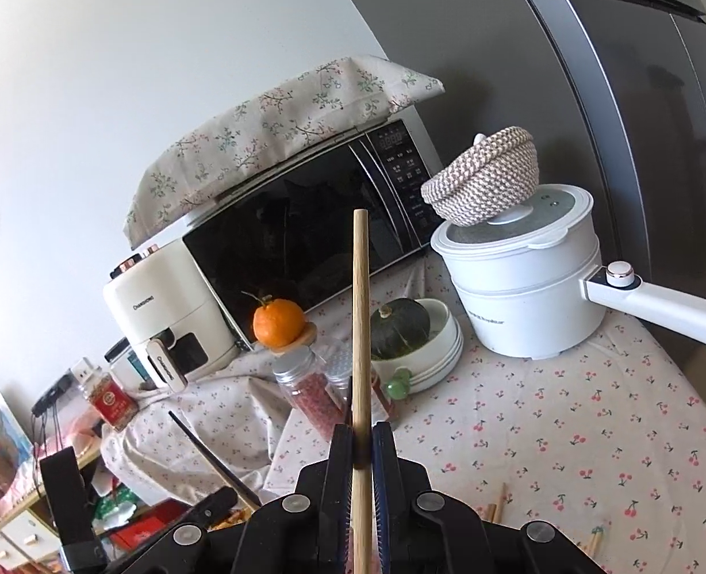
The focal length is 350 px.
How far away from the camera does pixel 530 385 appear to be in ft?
1.320

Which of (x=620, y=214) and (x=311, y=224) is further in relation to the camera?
(x=311, y=224)

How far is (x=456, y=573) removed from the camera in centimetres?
5.1

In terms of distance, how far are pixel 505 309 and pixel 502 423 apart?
0.139 meters

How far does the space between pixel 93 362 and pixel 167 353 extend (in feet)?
1.789

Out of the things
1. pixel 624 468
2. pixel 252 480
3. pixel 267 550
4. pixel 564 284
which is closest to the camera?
pixel 267 550

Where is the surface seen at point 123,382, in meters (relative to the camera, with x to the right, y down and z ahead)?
(-0.574, 0.214, 0.726)

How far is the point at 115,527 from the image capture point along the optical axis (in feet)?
2.207

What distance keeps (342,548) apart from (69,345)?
3.944 ft

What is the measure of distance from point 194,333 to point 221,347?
0.069 meters

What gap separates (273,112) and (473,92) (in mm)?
397

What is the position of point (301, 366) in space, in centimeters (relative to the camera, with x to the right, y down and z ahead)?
(-6.4, 9.6, 42.6)

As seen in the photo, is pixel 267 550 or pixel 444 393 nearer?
pixel 267 550

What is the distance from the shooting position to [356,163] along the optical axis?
1.979ft

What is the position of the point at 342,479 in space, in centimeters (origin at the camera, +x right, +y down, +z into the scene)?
(-0.3, 5.3, 8.8)

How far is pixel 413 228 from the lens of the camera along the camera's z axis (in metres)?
0.653

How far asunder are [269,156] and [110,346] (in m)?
0.785

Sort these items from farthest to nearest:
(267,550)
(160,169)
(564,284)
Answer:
(160,169), (564,284), (267,550)

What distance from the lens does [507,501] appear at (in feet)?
0.916

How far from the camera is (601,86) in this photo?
0.343 metres

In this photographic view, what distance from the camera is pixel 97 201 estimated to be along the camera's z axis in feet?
2.618

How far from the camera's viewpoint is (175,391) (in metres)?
0.625
